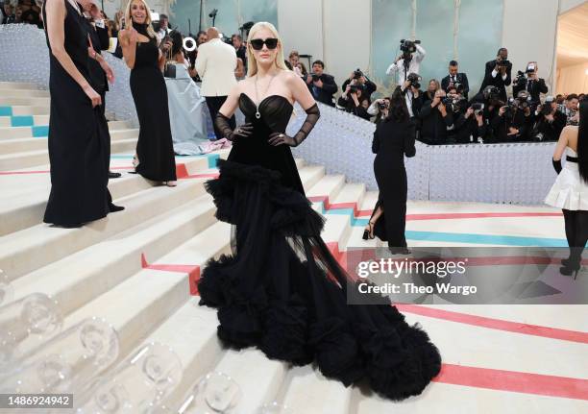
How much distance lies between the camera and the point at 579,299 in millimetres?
3426

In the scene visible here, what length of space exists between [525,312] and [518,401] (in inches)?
44.4

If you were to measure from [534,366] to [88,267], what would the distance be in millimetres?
2455

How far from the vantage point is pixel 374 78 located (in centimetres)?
1077

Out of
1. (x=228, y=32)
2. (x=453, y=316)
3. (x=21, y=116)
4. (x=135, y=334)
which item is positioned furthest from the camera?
(x=228, y=32)

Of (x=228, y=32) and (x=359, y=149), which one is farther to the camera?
(x=228, y=32)

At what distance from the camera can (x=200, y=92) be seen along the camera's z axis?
6.16 meters

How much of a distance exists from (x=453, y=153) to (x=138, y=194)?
15.4 feet

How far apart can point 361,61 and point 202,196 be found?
25.8 ft

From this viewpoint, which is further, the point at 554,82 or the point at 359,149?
the point at 554,82

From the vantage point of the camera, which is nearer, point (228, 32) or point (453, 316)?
point (453, 316)

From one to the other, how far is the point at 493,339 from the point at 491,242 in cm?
192

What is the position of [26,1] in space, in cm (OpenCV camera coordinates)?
(-413, -317, 691)

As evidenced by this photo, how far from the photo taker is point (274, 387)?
6.30 ft

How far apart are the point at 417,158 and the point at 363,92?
5.32 feet

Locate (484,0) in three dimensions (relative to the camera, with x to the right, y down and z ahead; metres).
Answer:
(4.16, -4.51, 9.77)

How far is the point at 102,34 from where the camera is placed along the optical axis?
12.0 feet

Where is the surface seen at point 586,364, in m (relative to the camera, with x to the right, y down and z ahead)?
(1.64, 0.89, 2.52)

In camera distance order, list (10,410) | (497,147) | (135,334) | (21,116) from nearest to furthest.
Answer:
(10,410)
(135,334)
(21,116)
(497,147)

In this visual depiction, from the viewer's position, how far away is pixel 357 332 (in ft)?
6.84

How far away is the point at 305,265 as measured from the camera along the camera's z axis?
2256 millimetres

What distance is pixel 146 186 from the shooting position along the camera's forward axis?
3.74 metres

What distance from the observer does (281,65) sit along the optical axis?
2482 millimetres
